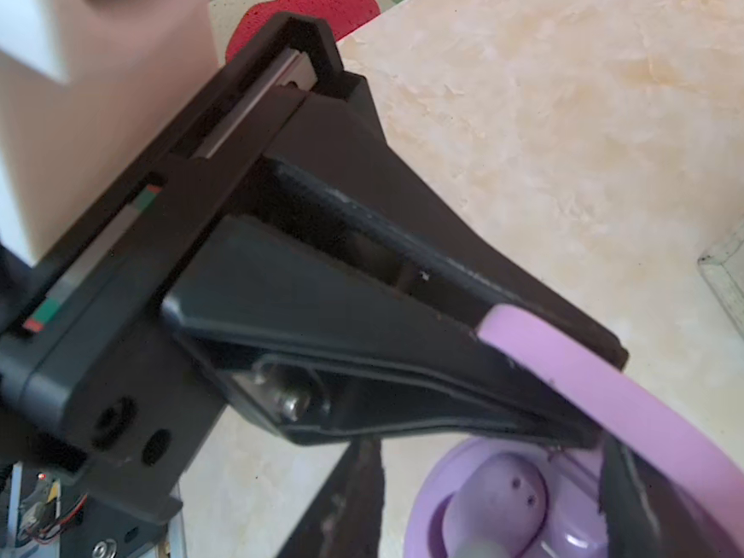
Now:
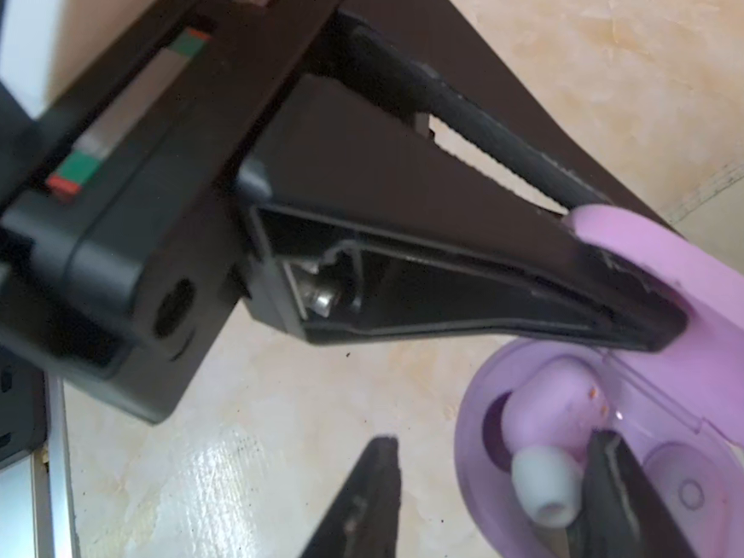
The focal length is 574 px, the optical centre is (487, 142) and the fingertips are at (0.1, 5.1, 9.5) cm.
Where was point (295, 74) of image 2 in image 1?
[217, 217]
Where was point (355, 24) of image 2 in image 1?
[278, 165]
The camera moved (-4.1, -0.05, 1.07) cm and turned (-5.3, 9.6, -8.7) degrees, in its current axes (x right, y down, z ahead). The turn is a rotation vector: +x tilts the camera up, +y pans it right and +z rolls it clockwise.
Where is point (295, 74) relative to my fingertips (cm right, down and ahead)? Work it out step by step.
In image 1: (217, 217)
Lens distortion: small
With the camera's turn undone = (217, 217) rotated by (5.3, -9.6, 8.7) degrees = (85, 115)
Shift in x = 85 - 295 = -210 px
Pixels from centre = 85 - 487 = -402 px
Depth = (focal length × move right - pixels from centre × move ahead) / shift = (574 × (-4.1) - (-402) × 1.07) / (-210) = (-2353.4 - (-430.14)) / (-210) = -1923.26 / (-210) = 9.2 cm
Right of the camera = (x - centre x) × depth / focal length = (295 - 487) × 9.2 / 574 = -3.1 cm
Down from the camera = (y - centre y) × depth / focal length = (74 - 142) × 9.2 / 574 = -1.1 cm
From the fingertips = (right, down, depth) - fingertips = (-3.1, -1.1, 9.2) - (0.1, 5.1, 9.5) = (-3.2, -6.2, -0.3) cm
Would the fingertips close on that exact spot? no
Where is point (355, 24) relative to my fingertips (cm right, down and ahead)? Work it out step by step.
In image 1: (278, 165)
Lens distortion: small
With the camera's turn undone = (278, 165) rotated by (5.3, -9.6, 8.7) degrees = (163, 69)
Shift in x = 163 - 355 = -192 px
Pixels from centre = 163 - 487 = -324 px
Depth = (focal length × move right - pixels from centre × move ahead) / shift = (574 × (-4.1) - (-324) × 1.07) / (-192) = (-2353.4 - (-346.68)) / (-192) = -2006.72 / (-192) = 10.5 cm
Right of the camera = (x - centre x) × depth / focal length = (355 - 487) × 10.5 / 574 = -2.4 cm
Down from the camera = (y - centre y) × depth / focal length = (24 - 142) × 10.5 / 574 = -2.2 cm
From the fingertips = (right, down, depth) - fingertips = (-2.4, -2.2, 10.5) - (0.1, 5.1, 9.5) = (-2.5, -7.3, 1.0) cm
Would the fingertips close on that exact spot? no
